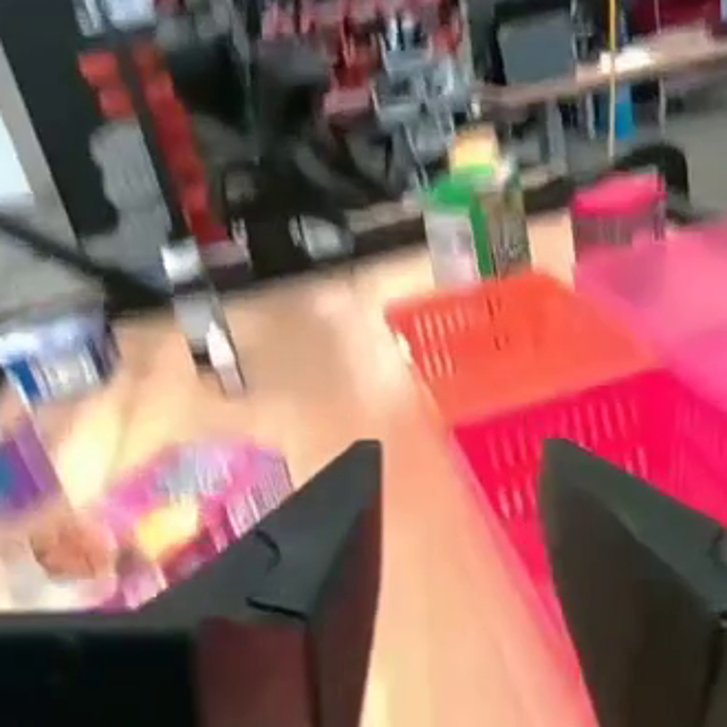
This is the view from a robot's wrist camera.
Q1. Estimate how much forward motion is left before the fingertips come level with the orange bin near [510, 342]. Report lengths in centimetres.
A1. 35.5 centimeters

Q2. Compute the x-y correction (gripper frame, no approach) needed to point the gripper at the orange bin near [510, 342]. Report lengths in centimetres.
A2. right by 7.0 centimeters; down by 11.1 centimeters

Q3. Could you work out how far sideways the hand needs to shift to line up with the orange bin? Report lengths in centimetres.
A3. right by 7.0 centimeters

